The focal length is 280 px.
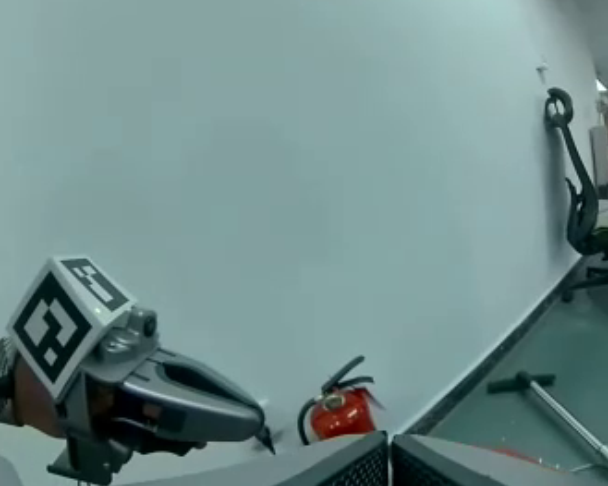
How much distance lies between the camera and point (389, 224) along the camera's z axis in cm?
66.9

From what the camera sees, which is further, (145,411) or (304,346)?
(304,346)

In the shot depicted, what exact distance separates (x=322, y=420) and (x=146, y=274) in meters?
0.422

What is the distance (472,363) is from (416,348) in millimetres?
326

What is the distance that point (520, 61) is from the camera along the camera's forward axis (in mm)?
939

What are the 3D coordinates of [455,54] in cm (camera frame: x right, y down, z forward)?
(44.2, -64.7, 76.3)

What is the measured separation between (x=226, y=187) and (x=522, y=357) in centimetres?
120.2

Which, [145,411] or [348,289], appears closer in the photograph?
[145,411]

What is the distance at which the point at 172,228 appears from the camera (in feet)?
1.638

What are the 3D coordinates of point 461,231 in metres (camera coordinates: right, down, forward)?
(0.478, -0.049, 0.775)

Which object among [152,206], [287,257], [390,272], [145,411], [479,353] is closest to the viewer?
[145,411]

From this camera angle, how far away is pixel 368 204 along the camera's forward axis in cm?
64.8

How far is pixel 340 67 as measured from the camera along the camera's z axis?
2.016 ft

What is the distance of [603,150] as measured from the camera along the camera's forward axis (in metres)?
1.343

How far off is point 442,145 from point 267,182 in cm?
52.3

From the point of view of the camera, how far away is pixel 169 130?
496 mm

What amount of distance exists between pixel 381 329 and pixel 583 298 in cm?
134.4

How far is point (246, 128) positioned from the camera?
0.544 metres

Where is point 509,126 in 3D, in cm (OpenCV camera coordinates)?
(76.1, -50.3, 88.6)

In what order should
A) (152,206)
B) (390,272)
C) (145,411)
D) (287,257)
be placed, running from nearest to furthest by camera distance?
(145,411) < (152,206) < (287,257) < (390,272)

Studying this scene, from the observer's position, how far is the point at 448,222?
0.752 metres

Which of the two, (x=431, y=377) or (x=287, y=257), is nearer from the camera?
(x=287, y=257)

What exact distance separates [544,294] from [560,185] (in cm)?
63.3
